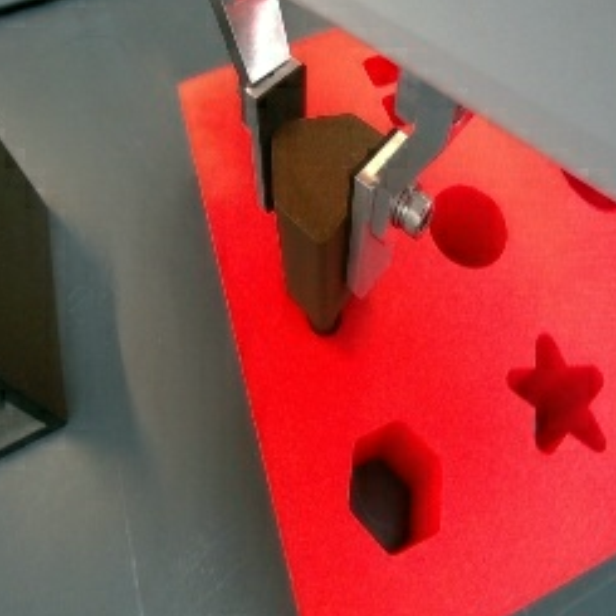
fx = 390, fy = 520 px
<question>how much deeper in the frame is the spot at pixel (174, 584) than the spot at pixel (612, 534)
Options: 0.026m | 0.040m | 0.063m | 0.017m</question>
<answer>0.040m</answer>
<question>Out of the spot at pixel (260, 499) and the spot at pixel (252, 368), which is closer in?
Options: the spot at pixel (260, 499) | the spot at pixel (252, 368)</question>
<answer>the spot at pixel (252, 368)</answer>
<question>What's the difference between how far the spot at pixel (69, 441) is and how far the spot at pixel (468, 504) is from the camera?
Options: 0.060m | 0.258m | 0.124m | 0.029m</question>
<answer>0.060m</answer>
<question>I want to know how far the spot at pixel (318, 174) is from the camera.
Options: 0.250m | 0.129m</question>
<answer>0.129m</answer>
<question>For the log: distance between the spot at pixel (318, 174) and the spot at pixel (612, 534)?
Options: 0.086m | 0.138m</question>
<answer>0.138m</answer>
